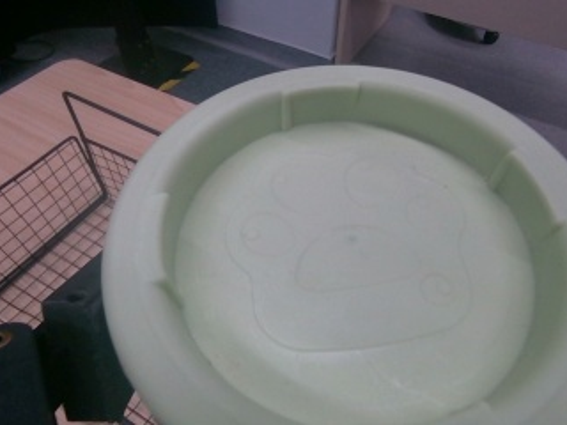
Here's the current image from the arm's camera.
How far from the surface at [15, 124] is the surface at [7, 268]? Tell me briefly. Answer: Estimated: 20.5 centimeters.
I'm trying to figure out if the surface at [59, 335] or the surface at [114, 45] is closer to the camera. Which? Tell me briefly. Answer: The surface at [59, 335] is the nearer one.
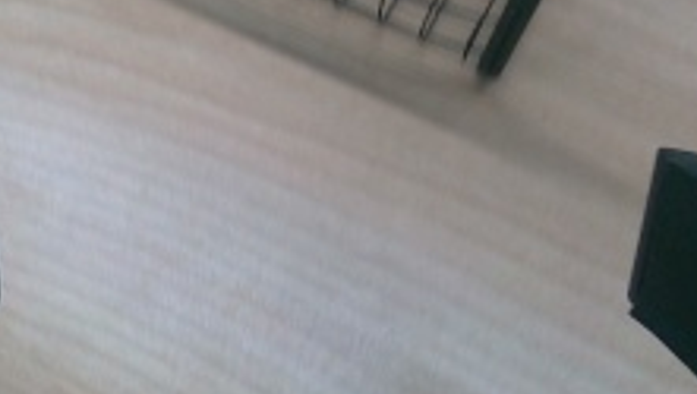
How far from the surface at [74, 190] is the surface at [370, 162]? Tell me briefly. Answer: Estimated: 7.7 centimeters.
